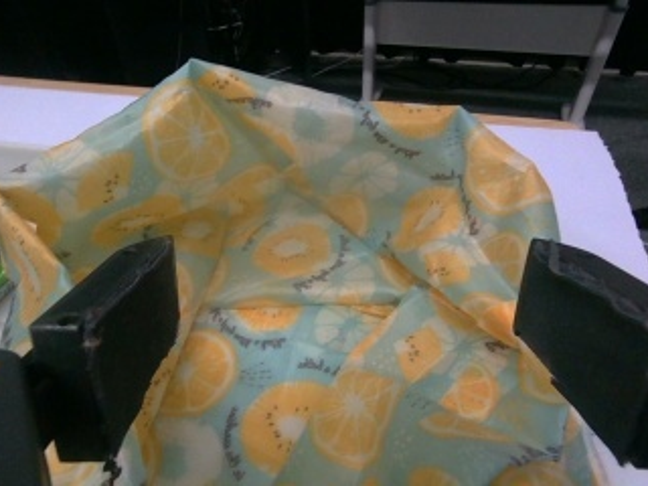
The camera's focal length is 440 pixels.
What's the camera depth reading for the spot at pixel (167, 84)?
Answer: 0.199 meters
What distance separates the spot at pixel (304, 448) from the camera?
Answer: 0.193 meters
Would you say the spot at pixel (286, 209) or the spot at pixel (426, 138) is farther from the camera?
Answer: the spot at pixel (286, 209)
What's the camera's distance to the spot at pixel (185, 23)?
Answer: 1.548 meters
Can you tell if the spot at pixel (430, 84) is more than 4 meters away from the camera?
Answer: no
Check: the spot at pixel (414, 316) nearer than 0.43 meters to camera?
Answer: yes
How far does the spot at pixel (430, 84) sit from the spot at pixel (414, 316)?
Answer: 1.970 meters
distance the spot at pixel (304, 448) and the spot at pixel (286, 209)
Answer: 0.140 meters
